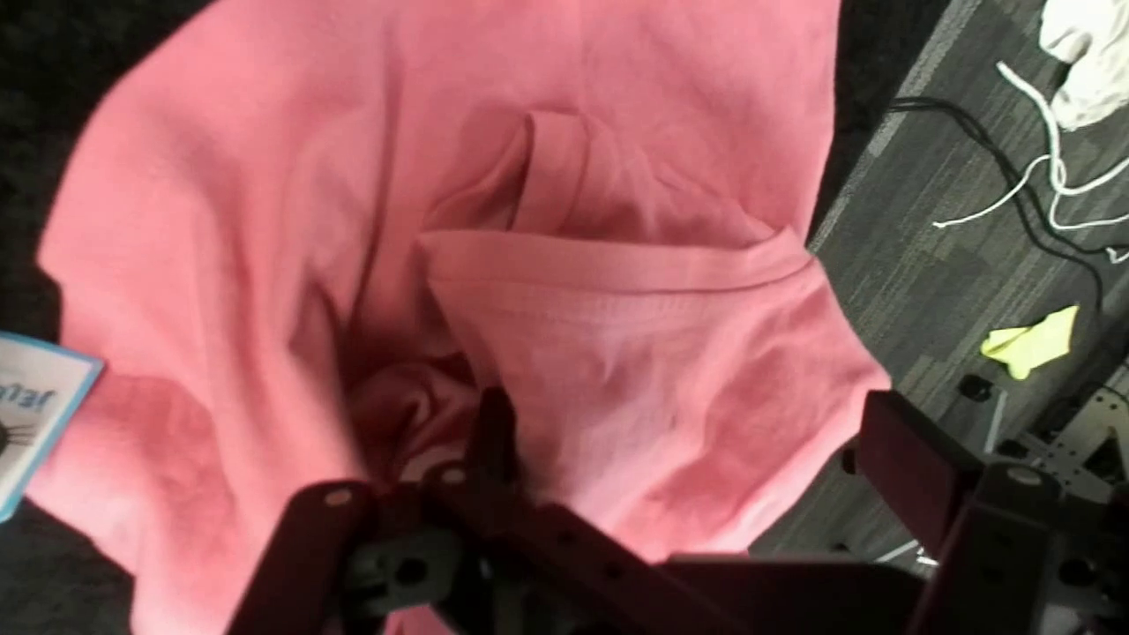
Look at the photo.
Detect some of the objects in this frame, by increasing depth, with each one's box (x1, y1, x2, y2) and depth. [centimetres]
pink t-shirt: [31, 0, 888, 635]; 13.7 cm
blue and white card: [0, 332, 103, 522]; 14.7 cm
black cable: [889, 96, 1129, 323]; 132.7 cm
white rope: [932, 62, 1129, 265]; 146.3 cm
yellow cloth: [981, 305, 1079, 380]; 173.5 cm
perforated metal bracket: [1016, 386, 1129, 503]; 184.7 cm

